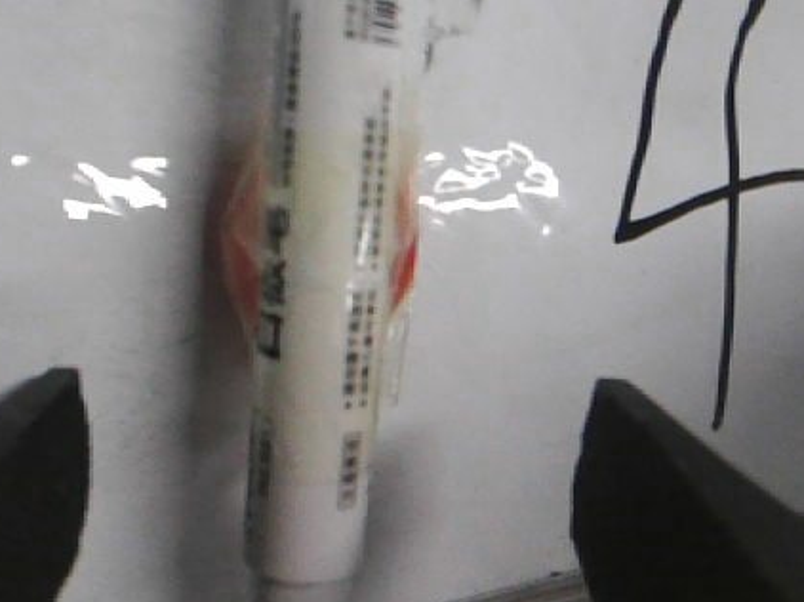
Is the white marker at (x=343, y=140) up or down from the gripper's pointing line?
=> Up.
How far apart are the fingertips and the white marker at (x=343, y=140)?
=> Approximately 3.7cm.
